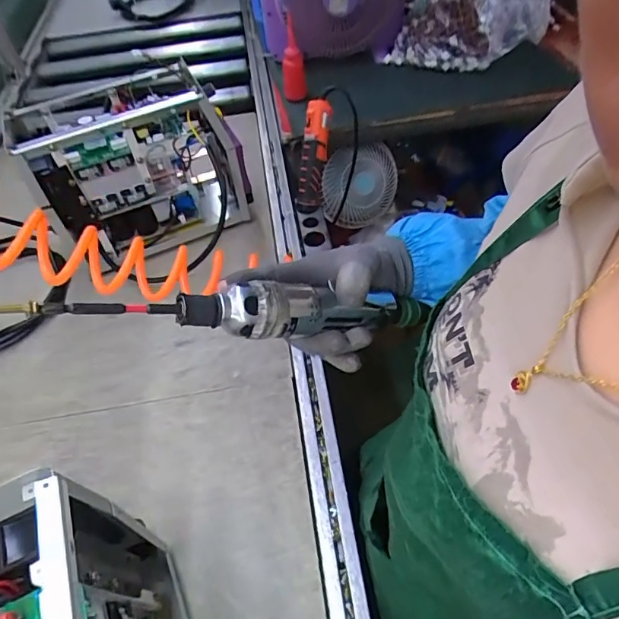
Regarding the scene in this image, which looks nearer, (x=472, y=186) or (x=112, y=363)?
(x=112, y=363)

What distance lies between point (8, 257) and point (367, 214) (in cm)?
87.8

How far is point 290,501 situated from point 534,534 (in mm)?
371

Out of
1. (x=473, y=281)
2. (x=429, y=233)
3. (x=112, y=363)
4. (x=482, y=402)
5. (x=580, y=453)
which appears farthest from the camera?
(x=112, y=363)

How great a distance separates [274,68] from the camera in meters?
1.051

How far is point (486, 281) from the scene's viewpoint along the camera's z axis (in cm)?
28.9

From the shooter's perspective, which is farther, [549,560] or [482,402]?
[482,402]

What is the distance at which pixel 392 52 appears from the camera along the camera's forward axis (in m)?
1.044

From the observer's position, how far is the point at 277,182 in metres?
0.900

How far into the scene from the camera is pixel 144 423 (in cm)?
62.3

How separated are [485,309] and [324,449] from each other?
0.358m

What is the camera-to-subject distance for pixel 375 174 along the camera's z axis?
1.067 metres

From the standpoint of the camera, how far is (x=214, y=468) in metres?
0.576

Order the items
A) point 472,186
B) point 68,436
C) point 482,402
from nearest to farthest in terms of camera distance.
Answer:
point 482,402, point 68,436, point 472,186

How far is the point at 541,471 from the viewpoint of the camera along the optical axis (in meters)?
0.219

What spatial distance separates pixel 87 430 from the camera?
2.044ft

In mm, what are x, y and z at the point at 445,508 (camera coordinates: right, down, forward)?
(77, 113, 267)

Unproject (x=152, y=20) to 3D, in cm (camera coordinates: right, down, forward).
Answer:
(-47.5, -87.3, 142.9)

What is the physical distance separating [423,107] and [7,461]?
37.09 inches

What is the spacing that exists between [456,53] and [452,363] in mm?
933

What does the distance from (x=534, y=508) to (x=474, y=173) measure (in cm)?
123.0

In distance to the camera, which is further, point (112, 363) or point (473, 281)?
point (112, 363)

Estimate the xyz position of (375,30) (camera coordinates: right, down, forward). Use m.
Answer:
(0.140, -0.594, 1.004)
